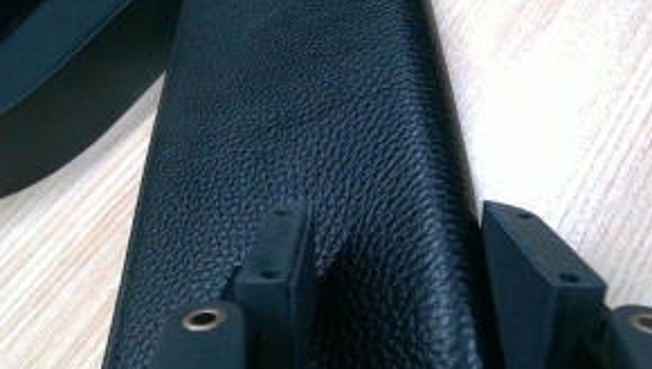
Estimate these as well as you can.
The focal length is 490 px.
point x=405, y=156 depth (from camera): 0.11 m
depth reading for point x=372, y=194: 0.10 m
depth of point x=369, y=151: 0.11 m
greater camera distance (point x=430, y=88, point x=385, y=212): point x=430, y=88
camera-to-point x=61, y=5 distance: 0.30 m
